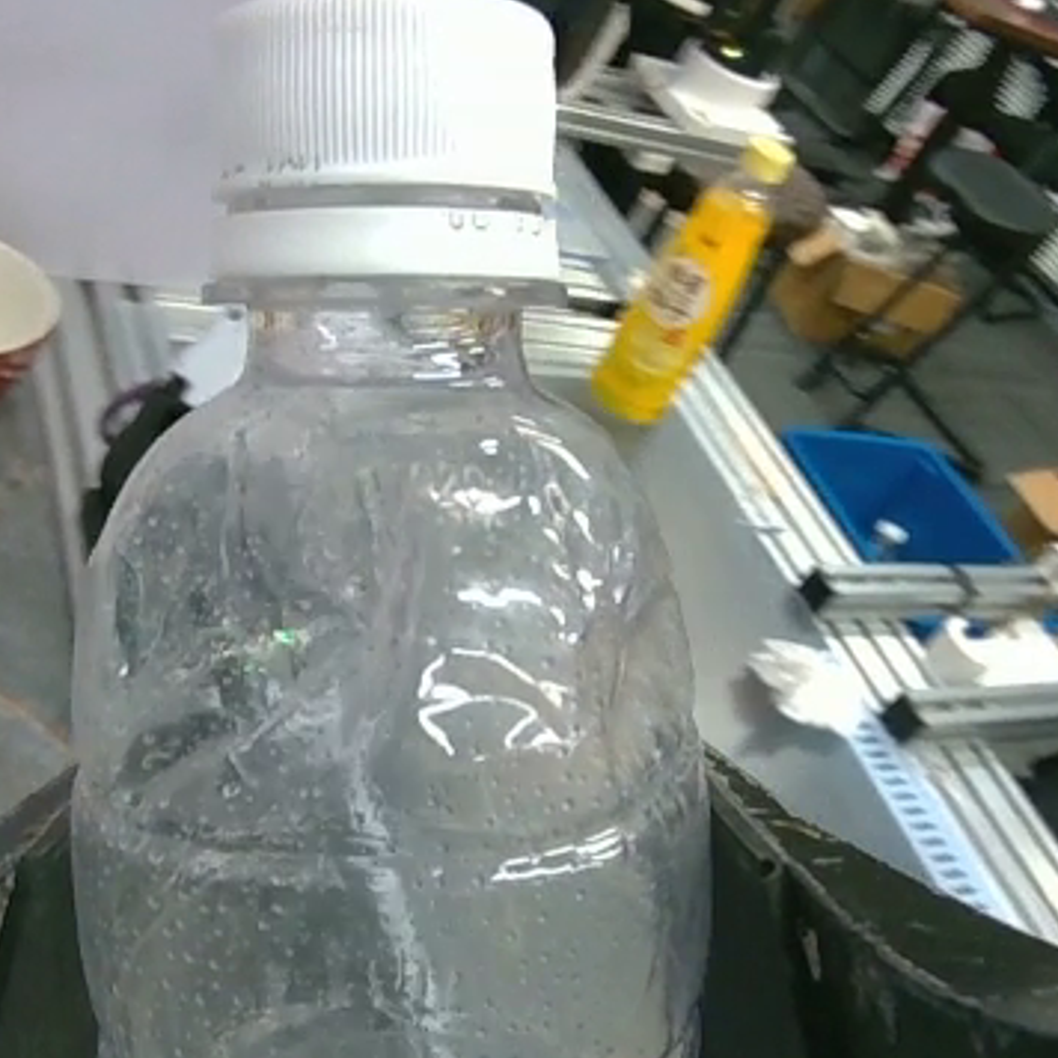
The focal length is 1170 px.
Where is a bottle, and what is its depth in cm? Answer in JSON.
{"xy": [387, 783], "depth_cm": 8.7}
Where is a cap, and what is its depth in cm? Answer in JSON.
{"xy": [381, 93], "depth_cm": 8.6}
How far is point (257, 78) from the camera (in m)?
0.090
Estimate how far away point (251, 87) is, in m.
0.090
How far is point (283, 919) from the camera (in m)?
0.088
